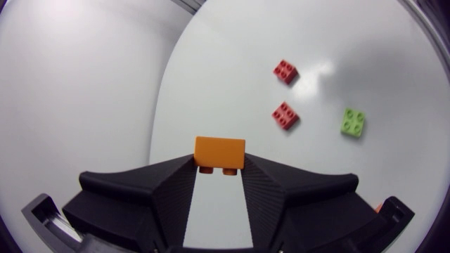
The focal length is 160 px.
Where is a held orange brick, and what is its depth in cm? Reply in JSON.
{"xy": [219, 152], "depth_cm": 9.9}
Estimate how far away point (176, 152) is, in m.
0.437
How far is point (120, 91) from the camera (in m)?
0.550
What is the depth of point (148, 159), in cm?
57.3
